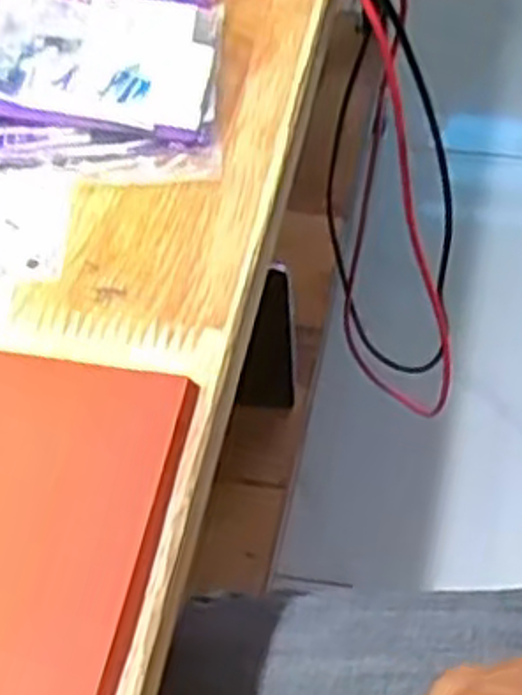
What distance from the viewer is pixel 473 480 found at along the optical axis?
1.27 m

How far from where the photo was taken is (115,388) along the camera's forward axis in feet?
0.98

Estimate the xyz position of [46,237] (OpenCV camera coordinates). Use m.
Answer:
(-0.067, -0.033, 0.343)

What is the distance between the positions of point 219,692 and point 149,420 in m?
0.14

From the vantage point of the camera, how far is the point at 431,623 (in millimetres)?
391

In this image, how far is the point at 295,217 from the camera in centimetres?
114.3

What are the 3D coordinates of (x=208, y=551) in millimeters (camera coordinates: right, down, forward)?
(-45, 179, 911)

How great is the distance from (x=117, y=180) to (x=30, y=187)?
0.092ft

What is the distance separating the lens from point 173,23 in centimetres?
37.8

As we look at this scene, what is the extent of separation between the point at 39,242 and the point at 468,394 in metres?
0.94

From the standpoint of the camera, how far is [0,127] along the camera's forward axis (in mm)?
363

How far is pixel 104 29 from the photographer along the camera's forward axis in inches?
14.74

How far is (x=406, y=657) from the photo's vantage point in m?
0.38

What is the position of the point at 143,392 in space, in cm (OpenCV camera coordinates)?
(-3.3, 1.3, 29.8)

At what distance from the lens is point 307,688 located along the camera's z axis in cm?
37.5
